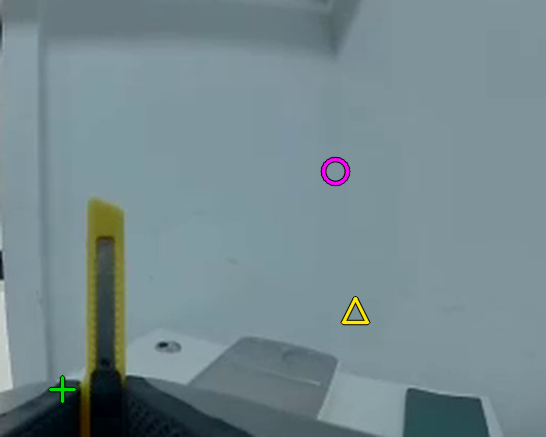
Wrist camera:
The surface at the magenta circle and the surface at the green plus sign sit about 1079 mm from each other.
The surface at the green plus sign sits 83 mm from the camera.
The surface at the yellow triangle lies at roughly 1057 mm from the camera.
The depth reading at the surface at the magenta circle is 1108 mm.
